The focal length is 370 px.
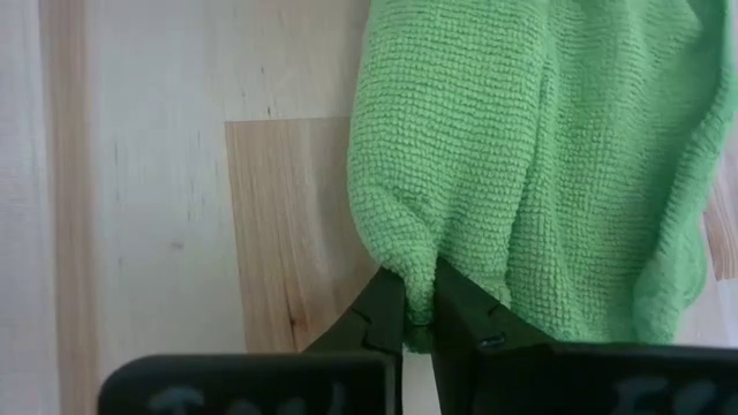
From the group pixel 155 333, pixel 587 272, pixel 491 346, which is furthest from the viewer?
pixel 587 272

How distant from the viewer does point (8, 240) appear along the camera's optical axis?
3.09 inches

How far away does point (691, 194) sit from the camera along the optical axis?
11.8 centimetres

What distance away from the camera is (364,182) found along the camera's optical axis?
0.10m

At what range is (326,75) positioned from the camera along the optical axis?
10.4cm

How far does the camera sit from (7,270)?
0.08 meters

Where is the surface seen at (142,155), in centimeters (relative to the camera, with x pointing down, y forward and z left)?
(-1.3, 8.7, 5.3)

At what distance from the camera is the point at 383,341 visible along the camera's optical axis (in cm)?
6.2

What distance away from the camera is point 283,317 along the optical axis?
94 mm

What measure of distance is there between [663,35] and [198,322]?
6.62 inches

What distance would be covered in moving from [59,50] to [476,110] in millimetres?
101

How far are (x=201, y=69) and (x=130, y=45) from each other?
0.64 inches

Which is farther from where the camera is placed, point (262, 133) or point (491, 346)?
point (262, 133)

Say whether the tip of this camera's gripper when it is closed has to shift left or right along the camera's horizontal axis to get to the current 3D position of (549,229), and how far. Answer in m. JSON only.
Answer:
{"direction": "right", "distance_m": 0.041}

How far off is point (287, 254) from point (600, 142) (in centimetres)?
9.9

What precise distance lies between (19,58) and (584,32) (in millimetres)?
151

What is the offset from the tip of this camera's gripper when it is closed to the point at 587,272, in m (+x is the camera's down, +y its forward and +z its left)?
(0.001, 0.004, -0.055)

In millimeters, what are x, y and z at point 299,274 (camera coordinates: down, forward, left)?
(17, 97, 19)

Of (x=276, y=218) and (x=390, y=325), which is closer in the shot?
(x=390, y=325)

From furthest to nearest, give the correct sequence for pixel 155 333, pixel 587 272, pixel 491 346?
1. pixel 587 272
2. pixel 155 333
3. pixel 491 346

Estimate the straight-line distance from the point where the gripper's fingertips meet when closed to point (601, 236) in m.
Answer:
0.06

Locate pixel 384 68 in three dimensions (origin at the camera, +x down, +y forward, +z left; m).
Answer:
(-0.036, 0.097, -0.003)

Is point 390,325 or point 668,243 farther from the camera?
point 668,243

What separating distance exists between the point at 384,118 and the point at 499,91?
0.110 feet

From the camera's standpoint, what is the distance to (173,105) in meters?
0.09

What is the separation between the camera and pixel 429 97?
9.7 cm
